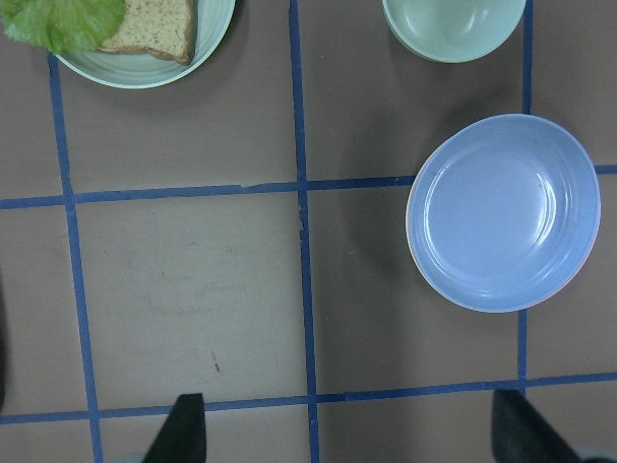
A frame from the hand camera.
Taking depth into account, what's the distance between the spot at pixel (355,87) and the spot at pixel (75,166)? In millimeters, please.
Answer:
Roughly 301 millimeters.
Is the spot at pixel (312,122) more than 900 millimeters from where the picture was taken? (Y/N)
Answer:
N.
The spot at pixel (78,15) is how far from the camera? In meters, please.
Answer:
Roughly 0.439 meters.
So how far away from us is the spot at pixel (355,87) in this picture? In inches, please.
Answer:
Roughly 19.4 inches.
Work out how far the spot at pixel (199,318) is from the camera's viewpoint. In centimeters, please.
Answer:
Roughly 51.4 centimeters.
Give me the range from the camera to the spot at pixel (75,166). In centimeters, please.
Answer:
Roughly 48.8 centimeters.
